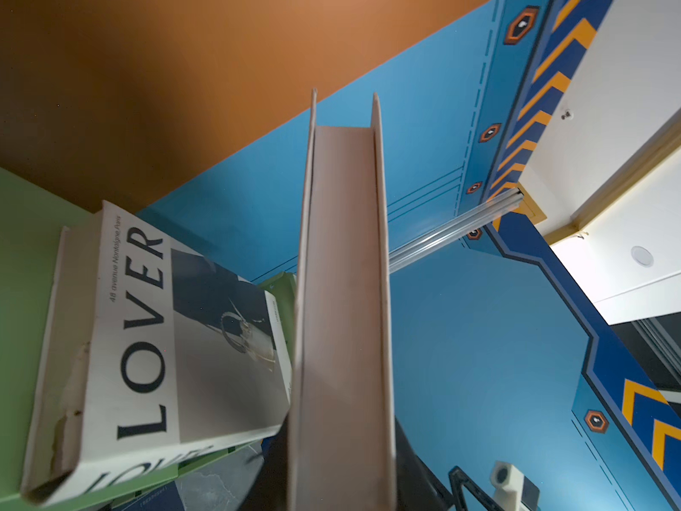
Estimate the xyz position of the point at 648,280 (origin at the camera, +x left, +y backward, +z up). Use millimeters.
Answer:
(-1962, -1828, -149)

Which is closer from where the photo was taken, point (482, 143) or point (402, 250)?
point (482, 143)

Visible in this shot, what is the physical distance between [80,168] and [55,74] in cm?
9.9

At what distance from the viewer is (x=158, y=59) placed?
0.25 metres

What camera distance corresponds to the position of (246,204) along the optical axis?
17.75 inches

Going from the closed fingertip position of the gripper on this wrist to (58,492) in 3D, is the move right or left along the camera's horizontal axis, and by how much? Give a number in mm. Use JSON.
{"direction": "left", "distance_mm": 139}

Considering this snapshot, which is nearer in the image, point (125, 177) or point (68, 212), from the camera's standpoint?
point (68, 212)

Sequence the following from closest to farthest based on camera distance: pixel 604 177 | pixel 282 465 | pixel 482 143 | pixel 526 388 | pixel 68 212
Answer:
pixel 282 465 < pixel 68 212 < pixel 482 143 < pixel 526 388 < pixel 604 177

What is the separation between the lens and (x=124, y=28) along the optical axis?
8.86 inches

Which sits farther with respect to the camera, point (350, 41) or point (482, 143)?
point (482, 143)

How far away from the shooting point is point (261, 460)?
754mm

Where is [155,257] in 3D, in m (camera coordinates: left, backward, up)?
(0.160, -0.247, -0.001)

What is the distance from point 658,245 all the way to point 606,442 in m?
1.68

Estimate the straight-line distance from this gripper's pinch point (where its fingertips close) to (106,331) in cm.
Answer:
17.1

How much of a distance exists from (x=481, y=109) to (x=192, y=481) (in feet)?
2.69

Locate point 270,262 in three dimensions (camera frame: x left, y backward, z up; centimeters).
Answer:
(15.5, -63.6, -1.4)

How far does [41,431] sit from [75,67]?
0.832ft

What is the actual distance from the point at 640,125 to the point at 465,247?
1.43 m

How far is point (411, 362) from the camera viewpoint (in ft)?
2.61

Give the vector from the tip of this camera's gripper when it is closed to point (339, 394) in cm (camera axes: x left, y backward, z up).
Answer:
(-0.1, 2.1, 1.6)

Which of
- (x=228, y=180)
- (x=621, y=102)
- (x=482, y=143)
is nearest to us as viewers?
(x=228, y=180)

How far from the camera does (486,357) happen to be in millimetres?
749

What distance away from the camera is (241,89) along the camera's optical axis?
0.30m

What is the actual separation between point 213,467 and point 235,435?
488 mm

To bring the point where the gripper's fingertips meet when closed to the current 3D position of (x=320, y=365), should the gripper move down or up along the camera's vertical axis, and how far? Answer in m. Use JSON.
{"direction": "up", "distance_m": 0.022}

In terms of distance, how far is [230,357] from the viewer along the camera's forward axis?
28.4 centimetres

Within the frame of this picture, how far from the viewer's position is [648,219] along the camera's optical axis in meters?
1.64
